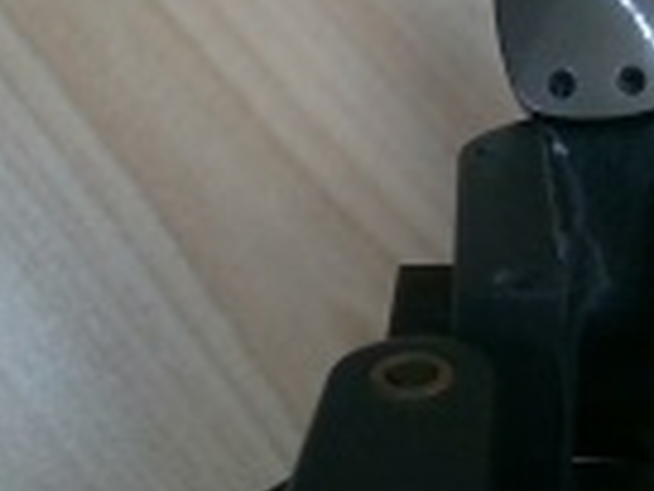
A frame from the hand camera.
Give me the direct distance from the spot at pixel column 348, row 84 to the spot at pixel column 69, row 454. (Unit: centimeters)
6.1 centimeters
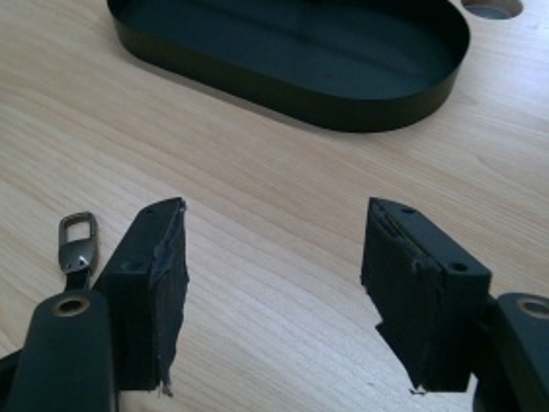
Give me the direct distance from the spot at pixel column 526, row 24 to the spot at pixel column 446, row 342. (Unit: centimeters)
38.1 centimeters
